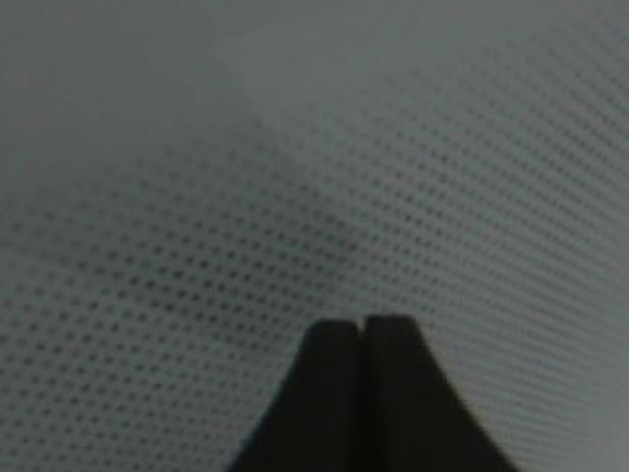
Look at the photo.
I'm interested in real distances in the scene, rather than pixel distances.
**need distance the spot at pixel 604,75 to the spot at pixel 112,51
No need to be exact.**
They're about 9 cm apart.

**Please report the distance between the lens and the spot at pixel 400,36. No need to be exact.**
Somewhere near 13 cm.

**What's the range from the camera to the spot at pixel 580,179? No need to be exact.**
It's roughly 17 cm from the lens.

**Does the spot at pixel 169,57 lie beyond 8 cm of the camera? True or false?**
True

